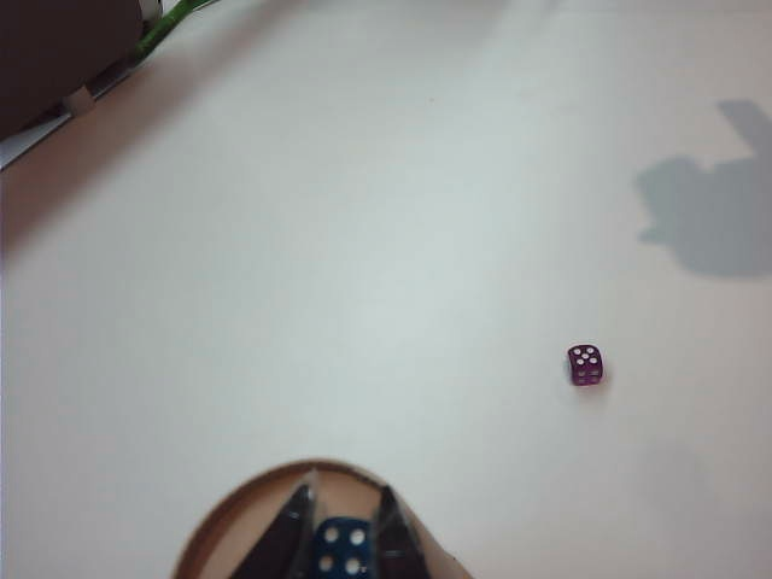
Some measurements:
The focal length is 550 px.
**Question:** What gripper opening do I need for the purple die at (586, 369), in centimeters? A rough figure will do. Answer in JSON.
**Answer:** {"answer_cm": 1}

